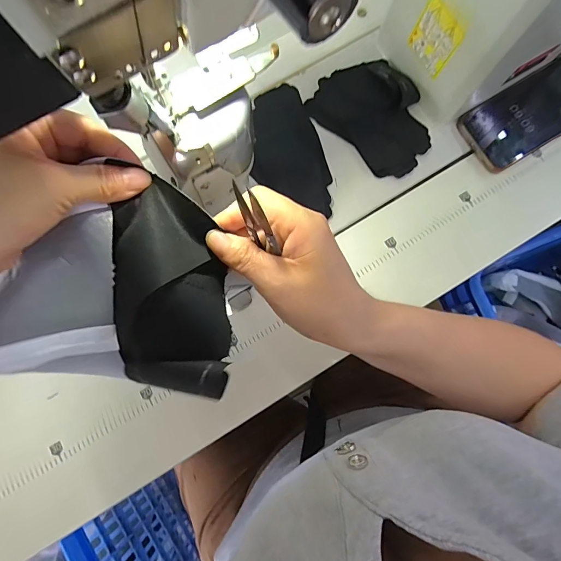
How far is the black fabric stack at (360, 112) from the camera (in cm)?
40.2
